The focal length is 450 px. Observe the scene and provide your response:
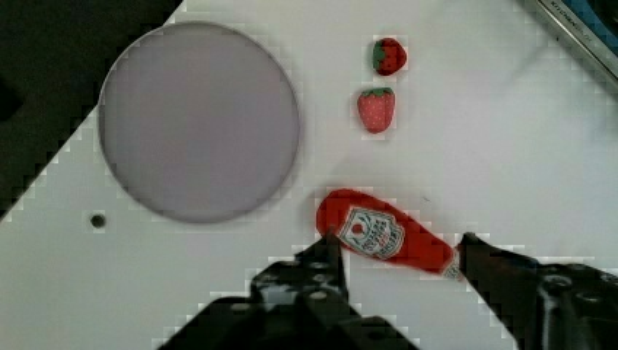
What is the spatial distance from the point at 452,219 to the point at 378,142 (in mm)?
133

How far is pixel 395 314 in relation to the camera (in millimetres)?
567

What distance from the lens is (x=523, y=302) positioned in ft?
0.439

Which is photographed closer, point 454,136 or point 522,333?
point 522,333

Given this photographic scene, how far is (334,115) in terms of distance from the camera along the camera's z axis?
55.6cm

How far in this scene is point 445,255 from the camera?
0.536 metres

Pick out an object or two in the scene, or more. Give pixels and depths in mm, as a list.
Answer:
- ketchup (386, 236): 527 mm

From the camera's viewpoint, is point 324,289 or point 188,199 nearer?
point 324,289

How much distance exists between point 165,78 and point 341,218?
0.852 ft

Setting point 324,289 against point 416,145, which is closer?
point 324,289

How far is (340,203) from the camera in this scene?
53.8cm

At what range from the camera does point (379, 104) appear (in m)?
0.550

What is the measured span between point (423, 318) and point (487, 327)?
8.2 cm

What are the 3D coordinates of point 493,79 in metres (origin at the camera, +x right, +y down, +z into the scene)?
(0.224, -0.115, 0.570)

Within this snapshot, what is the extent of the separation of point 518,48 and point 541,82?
0.052 metres

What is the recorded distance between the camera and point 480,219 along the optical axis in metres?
0.560

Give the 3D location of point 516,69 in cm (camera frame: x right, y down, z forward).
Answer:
(25.4, -12.8, 57.1)

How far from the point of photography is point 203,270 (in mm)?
550
